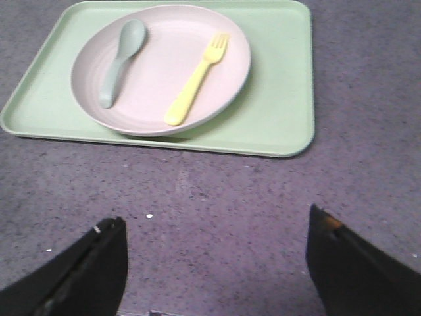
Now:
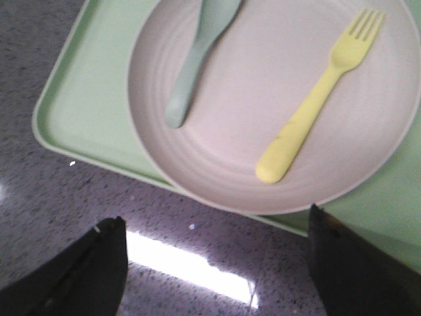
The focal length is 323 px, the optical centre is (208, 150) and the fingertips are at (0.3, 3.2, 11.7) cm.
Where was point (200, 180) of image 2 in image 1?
[128, 132]
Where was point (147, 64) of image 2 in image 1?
[84, 74]
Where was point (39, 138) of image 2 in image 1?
[6, 129]
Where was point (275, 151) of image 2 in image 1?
[175, 106]
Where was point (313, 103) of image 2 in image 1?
[196, 79]
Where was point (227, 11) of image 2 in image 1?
[136, 43]
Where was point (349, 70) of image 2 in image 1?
[215, 62]
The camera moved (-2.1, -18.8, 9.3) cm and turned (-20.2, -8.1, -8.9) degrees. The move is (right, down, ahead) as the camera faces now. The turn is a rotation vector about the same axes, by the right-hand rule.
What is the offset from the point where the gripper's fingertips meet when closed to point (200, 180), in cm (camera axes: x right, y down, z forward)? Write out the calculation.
Match in image 1: (128, 132)
Lens distortion: small
Without the rotation = (128, 132) rotated by (20.2, 8.1, 8.9) degrees = (184, 3)
Disparity in y = 3 - 180 = -177 px
Pixels from centre = 3 - 150 = -147 px
Depth = (focal length * move down - pixels from centre * move ahead) / disparity = (323 * (-18.8) - (-147) * 9.3) / (-177) = (-6072.4 - (-1367.1)) / (-177) = -4705.3 / (-177) = 26.6 cm
Right of the camera = (x - centre x) * depth / focal length = (200 - 208) * 26.6 / 323 = -0.7 cm
Down from the camera = (y - centre y) * depth / focal length = (180 - 150) * 26.6 / 323 = 2.5 cm
Offset = (right, down, depth) - fingertips = (-0.7, 2.5, 26.6) - (0.3, 3.2, 11.7) = (-1.0, -0.7, 14.9) cm
Between the fingers? no
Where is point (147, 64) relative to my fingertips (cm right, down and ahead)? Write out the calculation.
Match in image 1: (84, 74)
Lens distortion: small
Without the rotation = (84, 74) rotated by (20.2, 8.1, 8.9) degrees = (142, -75)
Disparity in y = -75 - 64 = -139 px
Pixels from centre = -75 - 150 = -225 px
Depth = (focal length * move down - pixels from centre * move ahead) / disparity = (323 * (-18.8) - (-225) * 9.3) / (-139) = (-6072.4 - (-2092.5)) / (-139) = -3979.9 / (-139) = 28.6 cm
Right of the camera = (x - centre x) * depth / focal length = (147 - 208) * 28.6 / 323 = -5.4 cm
Down from the camera = (y - centre y) * depth / focal length = (64 - 150) * 28.6 / 323 = -7.6 cm
Offset = (right, down, depth) - fingertips = (-5.4, -7.6, 28.6) - (0.3, 3.2, 11.7) = (-5.7, -10.8, 16.9) cm
Between the fingers? no
